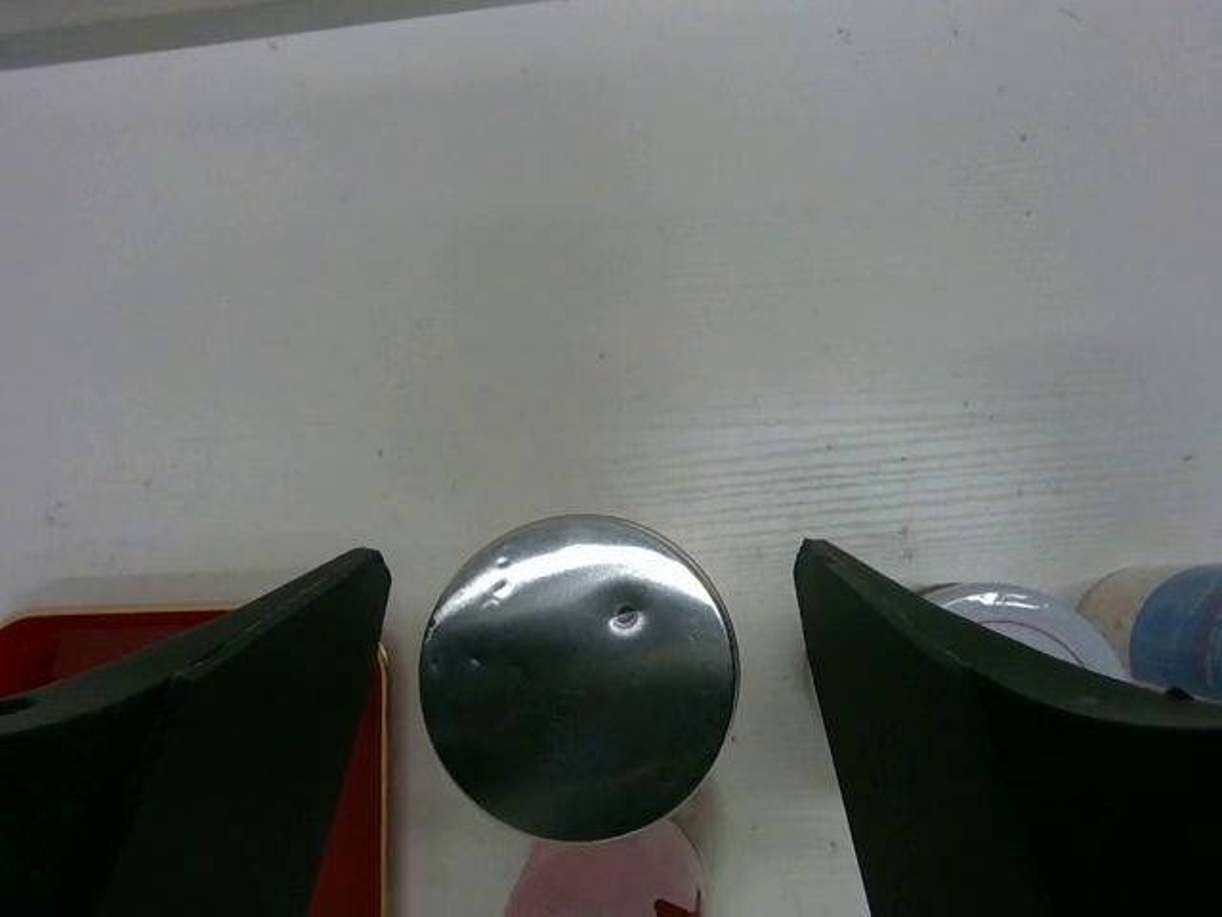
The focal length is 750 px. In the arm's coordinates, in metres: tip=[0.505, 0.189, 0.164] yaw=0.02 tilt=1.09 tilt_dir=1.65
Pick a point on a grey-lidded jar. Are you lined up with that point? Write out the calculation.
Grey-lidded jar: at (579, 654)
Spot straight below the gripper: (589, 562)
Offset right in the picture ≈ 0.000 m
Offset up in the picture ≈ -0.018 m
Picture right, in the arm's axes = (cos(yaw), sin(yaw)) = (cos(0.02), sin(0.02)) = (1.000, 0.020)
Picture up, in the arm's axes = (-sin(yaw), cos(yaw)) = (-0.020, 1.000)
Move = offset right × picture right + offset up × picture up = 0.000 × (1.000, 0.020) + (-0.018) × (-0.020, 1.000) = (0.000, -0.018) m
Target = tip + move = (0.505, 0.189) + (0.000, -0.018) = (0.505, 0.171) m
Distance to move = √(0.000² + (-0.018)²) = 0.018 m
Lined up (within 0.02 m)? 0.018 < 0.02, so yes
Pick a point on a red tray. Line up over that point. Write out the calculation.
Red tray: at (58, 644)
Spot straight below the gripper: (589, 562)
Offset right in the picture ≈ -0.226 m
Offset up in the picture ≈ -0.017 m
Picture right, in the arm's axes = (cos(yaw), sin(yaw)) = (cos(0.02), sin(0.02)) = (1.000, 0.020)
Picture up, in the arm's axes = (-sin(yaw), cos(yaw)) = (-0.020, 1.000)
Move = offset right × picture right + offset up × picture up = -0.226 × (1.000, 0.020) + (-0.017) × (-0.020, 1.000) = (-0.226, -0.022) m
Target = tip + move = (0.505, 0.189) + (-0.226, -0.022) = (0.279, 0.167) m
Distance to move = √((-0.226)² + (-0.022)²) = 0.227 m
Already lined up (within 0.02 m)? 0.227 ≥ 0.02, so no
